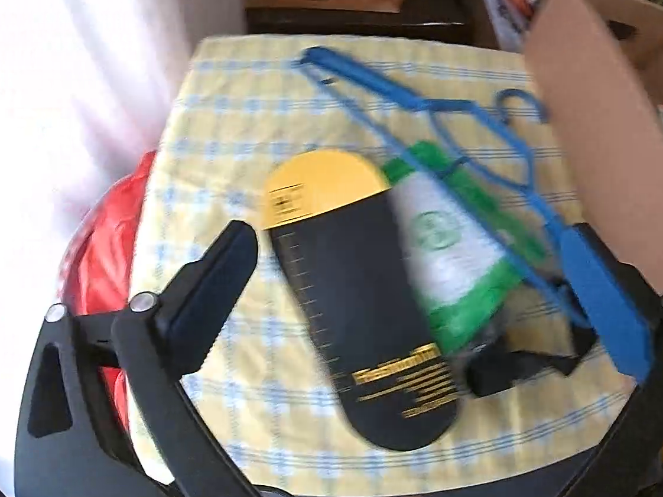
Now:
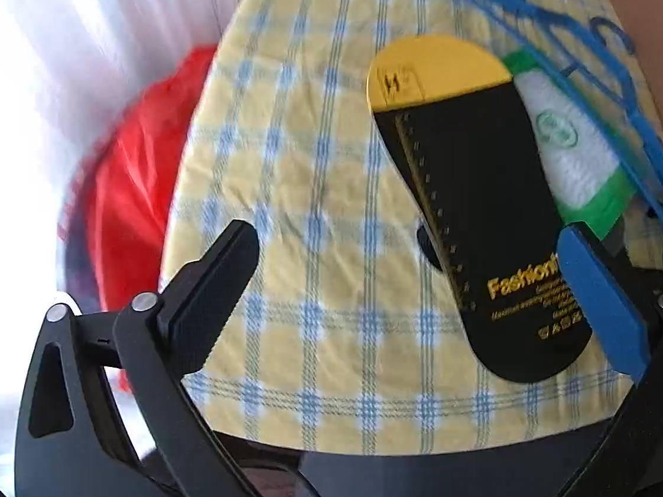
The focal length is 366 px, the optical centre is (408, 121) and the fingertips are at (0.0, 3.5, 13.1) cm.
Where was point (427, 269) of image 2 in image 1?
[316, 356]
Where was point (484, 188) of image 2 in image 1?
[353, 294]
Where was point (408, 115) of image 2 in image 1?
[294, 230]
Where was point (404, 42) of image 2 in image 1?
[295, 161]
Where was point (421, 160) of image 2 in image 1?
[304, 269]
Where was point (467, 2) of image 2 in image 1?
[359, 108]
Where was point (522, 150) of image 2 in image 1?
[389, 257]
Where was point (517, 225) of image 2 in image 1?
[382, 325]
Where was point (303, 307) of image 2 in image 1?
[225, 383]
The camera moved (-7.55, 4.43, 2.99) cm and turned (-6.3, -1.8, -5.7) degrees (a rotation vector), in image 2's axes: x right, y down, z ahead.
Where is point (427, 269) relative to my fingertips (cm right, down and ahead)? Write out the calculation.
In image 1: (316, 356)
Lens distortion: too large to triangulate
Estimated depth ≈ 18.2 cm
Right of the camera ≈ 1.0 cm
Down from the camera ≈ 7.8 cm
Offset = (right, down, depth) − fingertips = (1.0, 7.8, 18.2) − (0.0, 3.5, 13.1) = (1.0, 4.3, 5.1) cm
Would closing now pinch that exact spot? no
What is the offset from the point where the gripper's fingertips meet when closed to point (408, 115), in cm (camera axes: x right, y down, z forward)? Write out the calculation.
In image 1: (294, 230)
Lens distortion: too large to triangulate
Estimated depth ≈ 20.9 cm
Right of the camera = (x − centre x) × depth / focal length = (408 − 408) × 20.9 / 366 = 0.0 cm
Down from the camera = (y − centre y) × depth / focal length = (115 − 121) × 20.9 / 366 = -0.3 cm
Offset = (right, down, depth) − fingertips = (0.0, -0.3, 20.9) − (0.0, 3.5, 13.1) = (0.0, -3.8, 7.8) cm
Would closing now pinch that exact spot? no
